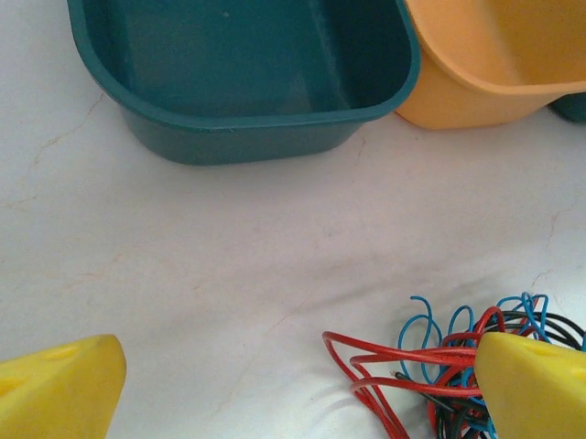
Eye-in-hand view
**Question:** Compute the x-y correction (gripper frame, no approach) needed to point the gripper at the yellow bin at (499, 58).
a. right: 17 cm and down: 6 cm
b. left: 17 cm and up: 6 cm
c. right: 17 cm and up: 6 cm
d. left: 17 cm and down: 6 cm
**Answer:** c

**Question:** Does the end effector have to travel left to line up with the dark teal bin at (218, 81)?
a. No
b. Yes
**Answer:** b

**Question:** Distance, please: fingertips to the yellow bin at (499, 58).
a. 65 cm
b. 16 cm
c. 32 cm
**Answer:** c

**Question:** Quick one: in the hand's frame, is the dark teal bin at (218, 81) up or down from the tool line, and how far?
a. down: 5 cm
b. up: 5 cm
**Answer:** b

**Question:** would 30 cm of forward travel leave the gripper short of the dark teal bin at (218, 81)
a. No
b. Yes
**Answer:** a

